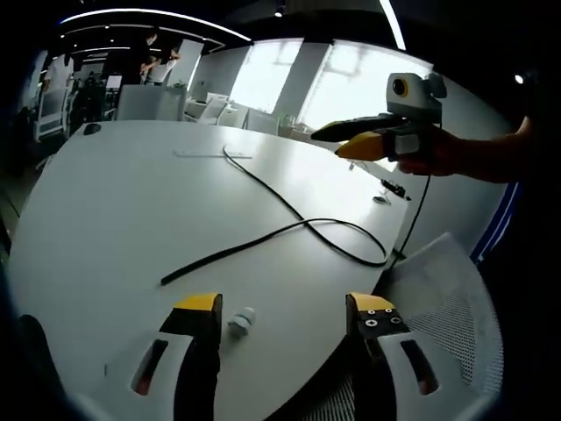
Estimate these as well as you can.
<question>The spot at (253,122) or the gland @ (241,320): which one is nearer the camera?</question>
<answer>That's the gland @ (241,320).</answer>
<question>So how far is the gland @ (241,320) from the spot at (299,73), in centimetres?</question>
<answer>They're about 384.3 cm apart.</answer>
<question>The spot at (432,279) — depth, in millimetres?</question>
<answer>The spot at (432,279) sits about 245 mm away.</answer>
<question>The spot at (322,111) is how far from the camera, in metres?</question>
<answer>Its depth is about 2.711 m.</answer>
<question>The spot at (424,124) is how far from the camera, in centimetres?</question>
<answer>Maybe 16.1 cm.</answer>
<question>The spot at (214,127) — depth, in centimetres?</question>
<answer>I'd estimate 100.6 cm.</answer>
